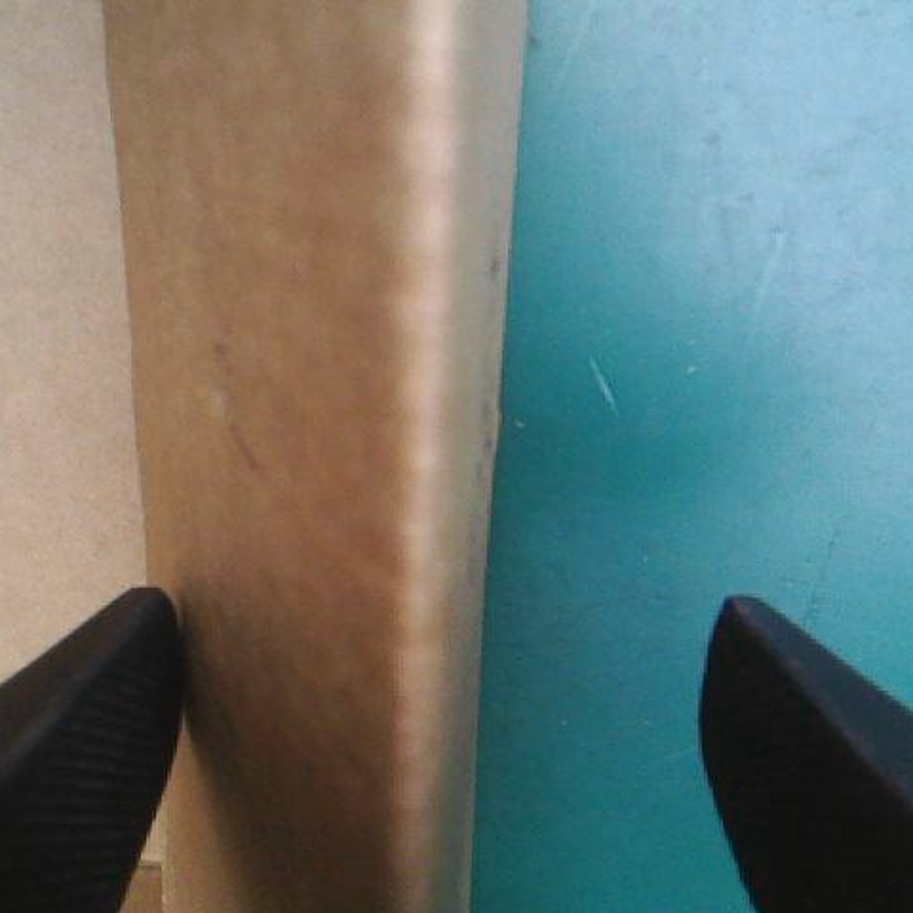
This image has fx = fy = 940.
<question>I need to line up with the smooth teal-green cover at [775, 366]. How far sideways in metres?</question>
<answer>The arm's lateral step to align the jaws with the smooth teal-green cover at [775, 366] is 0.054 m right.</answer>
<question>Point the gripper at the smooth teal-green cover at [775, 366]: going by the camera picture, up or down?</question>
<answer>From the wrist cam's viewpoint, getting the tool on the smooth teal-green cover at [775, 366] means going up.</answer>
